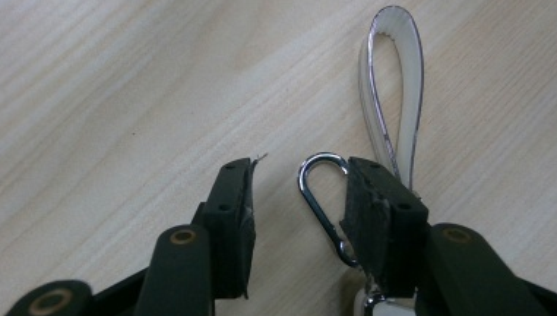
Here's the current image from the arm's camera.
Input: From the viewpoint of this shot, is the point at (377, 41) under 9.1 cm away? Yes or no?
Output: no
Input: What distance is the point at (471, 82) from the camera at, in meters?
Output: 0.139 m
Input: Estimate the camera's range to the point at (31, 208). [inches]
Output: 5.0 in
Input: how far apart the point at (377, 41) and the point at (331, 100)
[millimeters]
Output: 35 mm
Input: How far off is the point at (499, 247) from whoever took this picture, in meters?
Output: 0.127 m
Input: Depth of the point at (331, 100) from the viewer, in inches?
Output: 5.4 in
